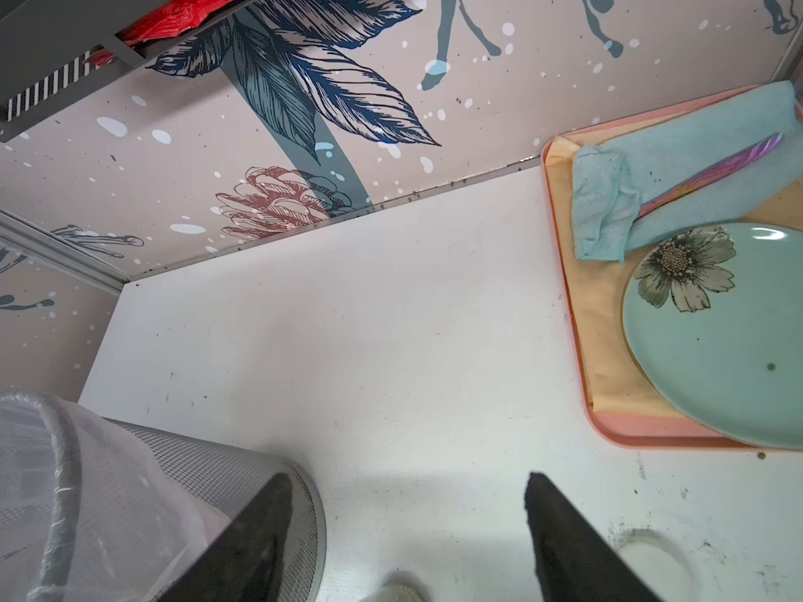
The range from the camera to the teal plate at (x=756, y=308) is 0.313 m.
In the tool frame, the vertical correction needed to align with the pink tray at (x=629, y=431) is 0.158 m down.
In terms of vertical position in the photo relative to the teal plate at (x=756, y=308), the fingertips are further down.
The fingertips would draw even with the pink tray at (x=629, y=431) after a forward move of 0.170 m.
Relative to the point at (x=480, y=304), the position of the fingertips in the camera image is lower.
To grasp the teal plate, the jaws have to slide right.
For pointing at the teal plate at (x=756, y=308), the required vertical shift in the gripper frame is down.
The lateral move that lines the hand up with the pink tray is 0.208 m right.
